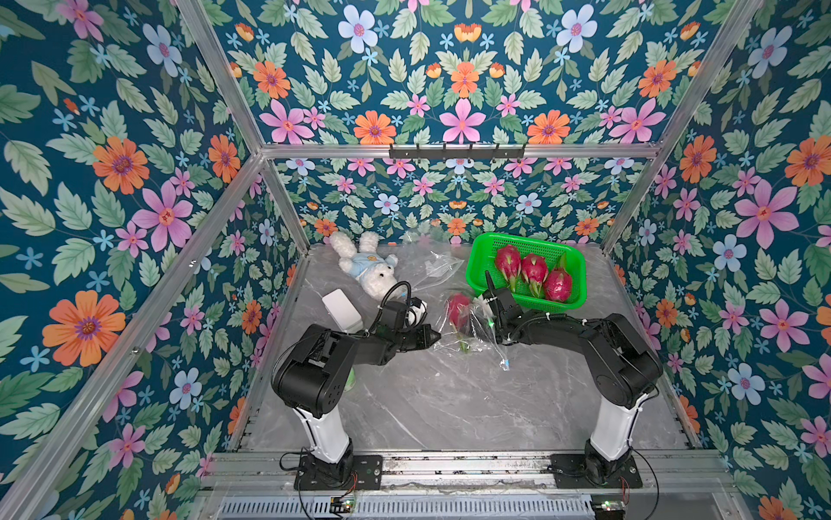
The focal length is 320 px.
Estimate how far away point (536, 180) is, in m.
1.05
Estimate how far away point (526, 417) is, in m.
0.83
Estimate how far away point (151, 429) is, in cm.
62.2
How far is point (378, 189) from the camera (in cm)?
106.9
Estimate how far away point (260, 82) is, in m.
0.81
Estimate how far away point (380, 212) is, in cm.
113.8
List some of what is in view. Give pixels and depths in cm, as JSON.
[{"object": "white plush bear toy", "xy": [363, 261], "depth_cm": 105.4}, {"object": "black hook rail", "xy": [417, 153], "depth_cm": 92.7}]
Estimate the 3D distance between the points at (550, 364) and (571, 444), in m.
0.21
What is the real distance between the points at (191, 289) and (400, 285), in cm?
47.3
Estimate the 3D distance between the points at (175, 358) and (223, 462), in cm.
29.6
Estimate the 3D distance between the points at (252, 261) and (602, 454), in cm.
102.8
